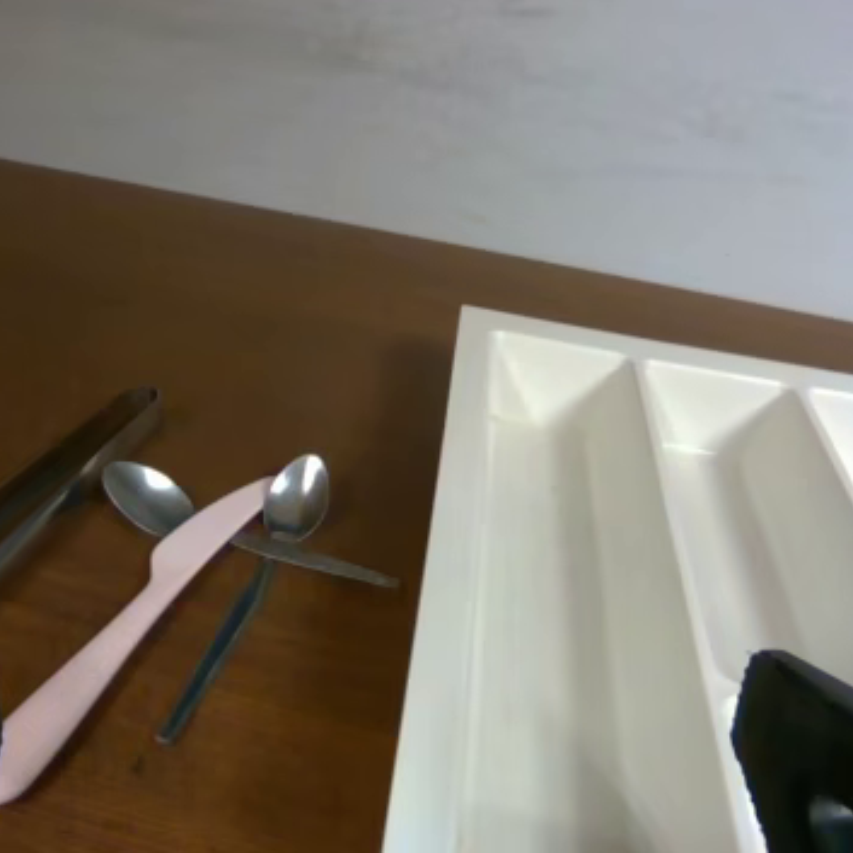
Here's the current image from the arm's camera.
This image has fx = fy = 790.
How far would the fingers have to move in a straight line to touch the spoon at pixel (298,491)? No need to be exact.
Roughly 24 cm

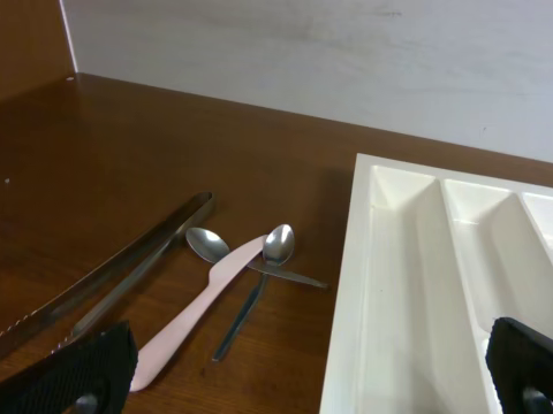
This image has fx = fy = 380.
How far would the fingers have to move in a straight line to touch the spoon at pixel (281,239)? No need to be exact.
Roughly 24 cm

